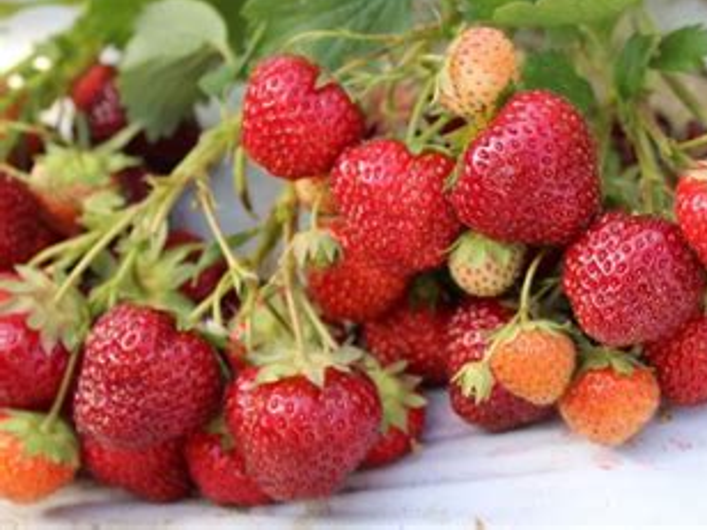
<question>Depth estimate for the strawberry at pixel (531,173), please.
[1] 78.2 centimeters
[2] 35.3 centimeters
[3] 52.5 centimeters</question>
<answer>[3] 52.5 centimeters</answer>
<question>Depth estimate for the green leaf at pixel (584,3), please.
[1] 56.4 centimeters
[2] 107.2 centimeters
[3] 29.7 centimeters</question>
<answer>[1] 56.4 centimeters</answer>
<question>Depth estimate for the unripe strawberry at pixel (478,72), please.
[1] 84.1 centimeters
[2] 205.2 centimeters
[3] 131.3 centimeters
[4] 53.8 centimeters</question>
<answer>[4] 53.8 centimeters</answer>
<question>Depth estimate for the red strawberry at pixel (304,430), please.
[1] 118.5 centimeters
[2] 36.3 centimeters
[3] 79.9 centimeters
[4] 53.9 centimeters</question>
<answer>[4] 53.9 centimeters</answer>
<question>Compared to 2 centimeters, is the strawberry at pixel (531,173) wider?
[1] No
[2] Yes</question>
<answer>[2] Yes</answer>
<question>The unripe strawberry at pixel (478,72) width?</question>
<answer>2.3 centimeters</answer>
